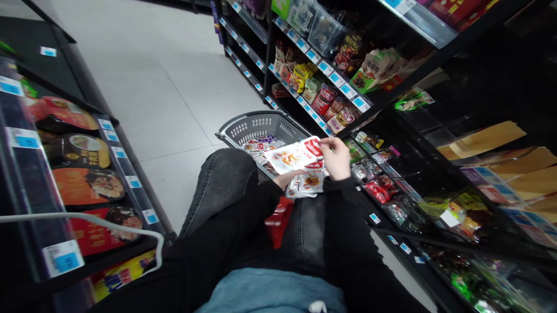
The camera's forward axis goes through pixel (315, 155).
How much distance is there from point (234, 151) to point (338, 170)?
11.88 inches

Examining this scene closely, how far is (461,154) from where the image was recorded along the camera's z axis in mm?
492

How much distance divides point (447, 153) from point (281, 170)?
0.592 metres

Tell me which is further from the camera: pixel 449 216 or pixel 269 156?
pixel 449 216

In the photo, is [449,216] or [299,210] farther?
[449,216]

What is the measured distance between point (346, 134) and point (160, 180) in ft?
3.501

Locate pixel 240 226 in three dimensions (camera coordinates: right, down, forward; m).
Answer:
(-0.142, 0.179, 0.265)

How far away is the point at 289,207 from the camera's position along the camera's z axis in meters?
0.460

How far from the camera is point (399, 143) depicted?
0.998 metres

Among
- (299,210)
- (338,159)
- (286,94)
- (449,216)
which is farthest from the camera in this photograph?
(286,94)

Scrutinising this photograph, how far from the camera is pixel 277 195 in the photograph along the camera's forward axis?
0.338 m

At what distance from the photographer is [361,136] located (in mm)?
768

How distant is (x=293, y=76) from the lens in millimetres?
739

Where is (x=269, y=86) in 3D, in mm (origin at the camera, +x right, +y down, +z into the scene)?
(-342, -663, 1020)

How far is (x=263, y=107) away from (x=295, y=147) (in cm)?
117.6

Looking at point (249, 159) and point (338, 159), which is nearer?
point (338, 159)

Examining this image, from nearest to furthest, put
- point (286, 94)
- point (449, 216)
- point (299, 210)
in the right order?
point (299, 210)
point (449, 216)
point (286, 94)

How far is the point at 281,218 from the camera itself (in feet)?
1.474

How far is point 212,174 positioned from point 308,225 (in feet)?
0.922

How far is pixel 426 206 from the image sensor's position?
666 millimetres

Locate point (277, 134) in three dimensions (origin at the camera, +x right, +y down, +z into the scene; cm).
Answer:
(-25.7, -18.4, 93.4)

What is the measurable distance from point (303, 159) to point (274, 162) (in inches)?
2.21

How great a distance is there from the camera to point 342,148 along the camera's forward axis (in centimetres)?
27.8
